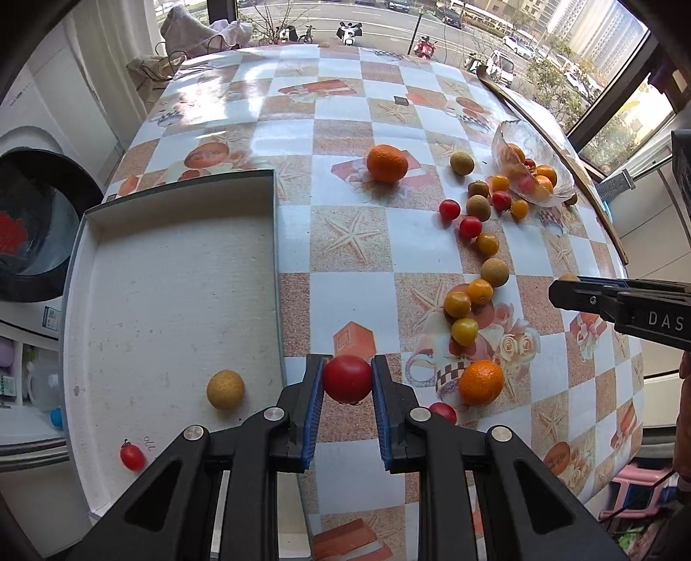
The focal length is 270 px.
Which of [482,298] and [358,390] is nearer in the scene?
[358,390]

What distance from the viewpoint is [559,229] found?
0.26 meters

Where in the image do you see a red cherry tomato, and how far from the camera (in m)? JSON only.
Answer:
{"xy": [348, 378], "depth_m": 0.105}

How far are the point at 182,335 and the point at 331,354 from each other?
0.379ft

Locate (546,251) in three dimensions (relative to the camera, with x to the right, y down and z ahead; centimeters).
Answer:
(23.2, -5.1, 24.6)

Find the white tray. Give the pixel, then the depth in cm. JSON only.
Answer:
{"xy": [173, 268], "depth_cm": 18.7}

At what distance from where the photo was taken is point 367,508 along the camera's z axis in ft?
0.51

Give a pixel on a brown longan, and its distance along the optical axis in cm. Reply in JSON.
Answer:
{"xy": [225, 389], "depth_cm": 14.6}

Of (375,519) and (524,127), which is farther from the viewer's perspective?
(524,127)

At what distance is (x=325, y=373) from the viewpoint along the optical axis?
109mm

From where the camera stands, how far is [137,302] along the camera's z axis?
0.568 feet

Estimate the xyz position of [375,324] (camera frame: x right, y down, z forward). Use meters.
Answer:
(0.020, 0.022, 0.199)

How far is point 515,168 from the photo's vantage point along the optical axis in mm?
228

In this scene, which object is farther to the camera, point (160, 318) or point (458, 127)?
point (458, 127)

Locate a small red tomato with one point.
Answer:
[132, 456]

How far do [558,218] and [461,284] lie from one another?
0.22 meters

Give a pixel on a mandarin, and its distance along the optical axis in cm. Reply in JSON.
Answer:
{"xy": [388, 163], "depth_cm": 21.2}

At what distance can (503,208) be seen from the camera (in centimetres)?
24.1

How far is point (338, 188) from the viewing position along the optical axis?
0.758 ft

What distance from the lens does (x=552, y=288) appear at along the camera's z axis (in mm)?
143

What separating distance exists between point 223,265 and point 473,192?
247mm
